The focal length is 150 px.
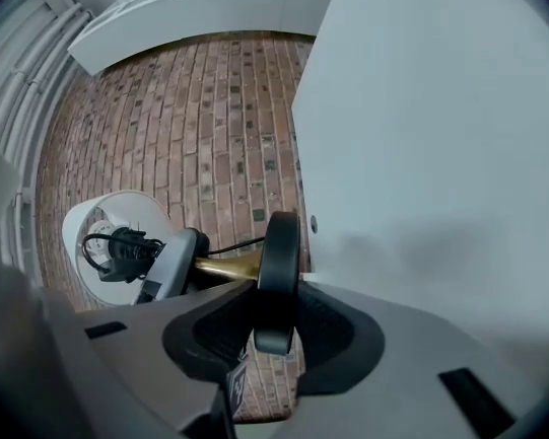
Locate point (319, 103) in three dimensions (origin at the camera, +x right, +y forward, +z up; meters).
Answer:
(0.119, 0.328, 0.300)

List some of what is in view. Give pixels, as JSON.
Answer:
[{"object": "shade", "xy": [80, 224]}]

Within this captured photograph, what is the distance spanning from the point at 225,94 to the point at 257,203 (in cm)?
49.1

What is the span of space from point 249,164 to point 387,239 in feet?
1.582

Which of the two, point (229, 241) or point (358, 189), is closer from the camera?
point (358, 189)

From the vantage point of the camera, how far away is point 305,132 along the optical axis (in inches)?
17.74

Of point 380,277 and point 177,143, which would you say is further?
point 177,143

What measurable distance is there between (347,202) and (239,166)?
1.290 ft

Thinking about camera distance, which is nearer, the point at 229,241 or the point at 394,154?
the point at 394,154

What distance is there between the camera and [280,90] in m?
0.542

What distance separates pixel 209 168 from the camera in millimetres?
513

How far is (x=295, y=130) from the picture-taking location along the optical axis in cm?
54.5

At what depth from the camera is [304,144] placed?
0.479 m

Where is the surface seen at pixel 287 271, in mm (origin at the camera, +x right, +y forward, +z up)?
(9, 100, -34)

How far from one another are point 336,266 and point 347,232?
109mm

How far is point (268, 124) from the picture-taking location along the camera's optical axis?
0.538 meters

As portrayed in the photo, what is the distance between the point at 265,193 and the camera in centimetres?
54.3

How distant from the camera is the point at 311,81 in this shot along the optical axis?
33.7 cm
